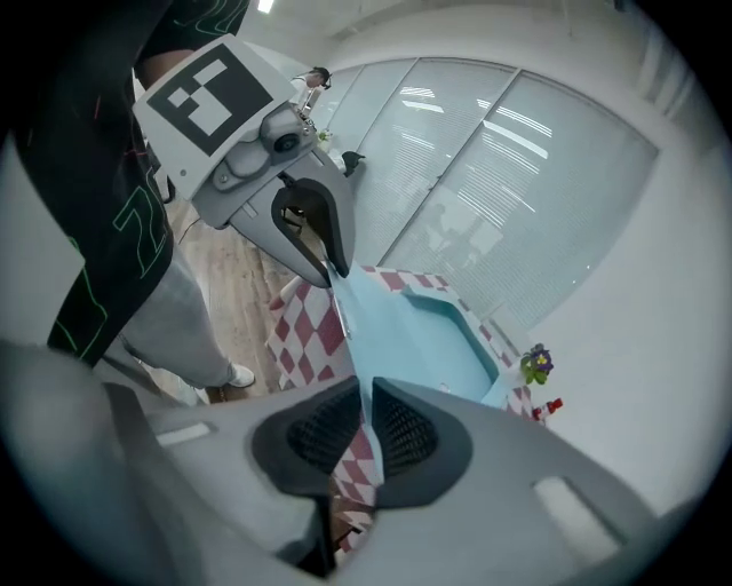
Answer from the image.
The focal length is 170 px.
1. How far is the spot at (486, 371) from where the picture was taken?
14.1 inches
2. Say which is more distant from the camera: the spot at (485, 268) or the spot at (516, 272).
the spot at (485, 268)
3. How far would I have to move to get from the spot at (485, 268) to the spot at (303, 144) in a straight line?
44.9 inches
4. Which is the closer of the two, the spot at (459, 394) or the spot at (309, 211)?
the spot at (309, 211)
